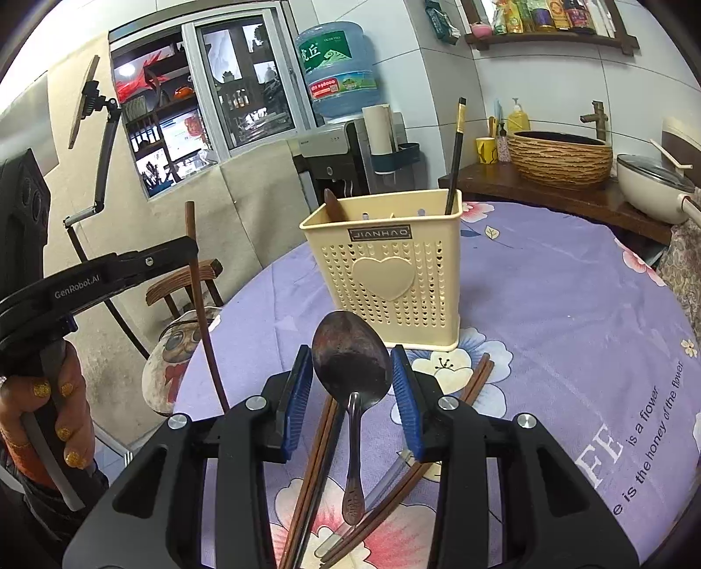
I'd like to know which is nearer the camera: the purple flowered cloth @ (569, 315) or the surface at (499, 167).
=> the purple flowered cloth @ (569, 315)
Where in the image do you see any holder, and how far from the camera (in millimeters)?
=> (385, 280), 243 millimetres
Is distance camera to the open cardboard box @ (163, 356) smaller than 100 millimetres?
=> no open cardboard box in view
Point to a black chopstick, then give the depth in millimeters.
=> (455, 153), 219 millimetres
